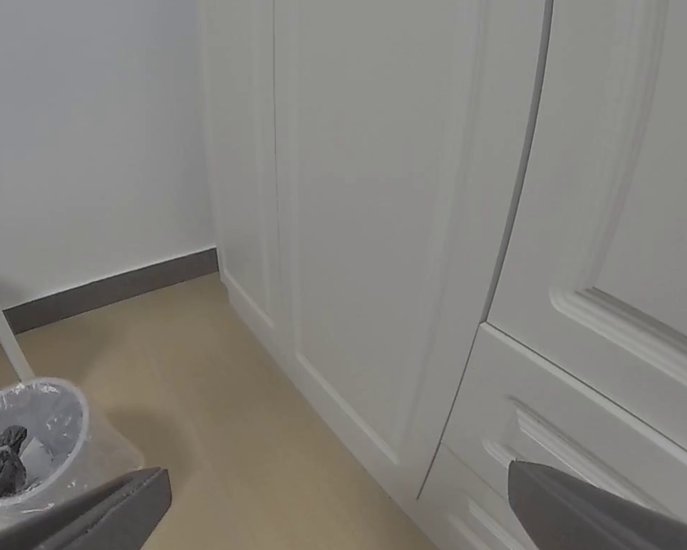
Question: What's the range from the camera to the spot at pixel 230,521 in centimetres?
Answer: 53.8

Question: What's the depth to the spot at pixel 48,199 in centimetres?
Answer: 82.4

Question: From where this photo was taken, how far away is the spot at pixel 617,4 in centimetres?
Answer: 15.9

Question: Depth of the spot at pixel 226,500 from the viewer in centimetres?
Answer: 57.2

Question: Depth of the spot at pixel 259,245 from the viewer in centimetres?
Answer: 72.0

